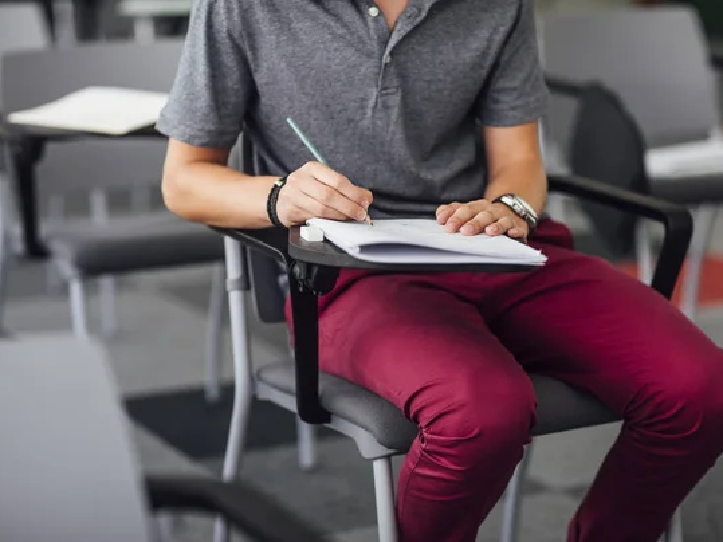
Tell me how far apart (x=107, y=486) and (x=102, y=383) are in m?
0.08

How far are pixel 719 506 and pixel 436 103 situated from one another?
1.00 meters

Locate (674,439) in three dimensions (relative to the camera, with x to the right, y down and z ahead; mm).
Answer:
(382, 206, 1691)

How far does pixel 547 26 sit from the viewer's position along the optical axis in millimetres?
3363

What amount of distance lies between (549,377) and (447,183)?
1.05ft

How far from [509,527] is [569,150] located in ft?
4.58

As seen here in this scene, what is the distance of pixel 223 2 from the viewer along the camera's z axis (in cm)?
182

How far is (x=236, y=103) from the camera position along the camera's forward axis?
1.86 metres

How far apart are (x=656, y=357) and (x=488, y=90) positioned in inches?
19.2

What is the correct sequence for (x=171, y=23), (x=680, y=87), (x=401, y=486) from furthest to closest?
(x=171, y=23) > (x=680, y=87) > (x=401, y=486)

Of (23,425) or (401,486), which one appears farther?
(401,486)

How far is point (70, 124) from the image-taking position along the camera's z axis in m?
2.28

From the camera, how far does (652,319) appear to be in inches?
68.4

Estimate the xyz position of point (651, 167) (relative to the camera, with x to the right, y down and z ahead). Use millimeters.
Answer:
(670, -241, 3202)

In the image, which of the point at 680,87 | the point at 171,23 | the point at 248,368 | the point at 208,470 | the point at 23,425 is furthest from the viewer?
the point at 171,23

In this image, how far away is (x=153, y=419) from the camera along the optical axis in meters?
2.95

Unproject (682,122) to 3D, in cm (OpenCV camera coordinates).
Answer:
(80, -37, 347)

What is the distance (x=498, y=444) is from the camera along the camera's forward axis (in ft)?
5.17

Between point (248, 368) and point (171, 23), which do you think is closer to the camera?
point (248, 368)

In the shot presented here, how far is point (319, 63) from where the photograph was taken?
1.83 meters

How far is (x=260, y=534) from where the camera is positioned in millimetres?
1063

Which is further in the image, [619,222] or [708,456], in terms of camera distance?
[619,222]

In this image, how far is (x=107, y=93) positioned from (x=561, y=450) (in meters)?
1.12
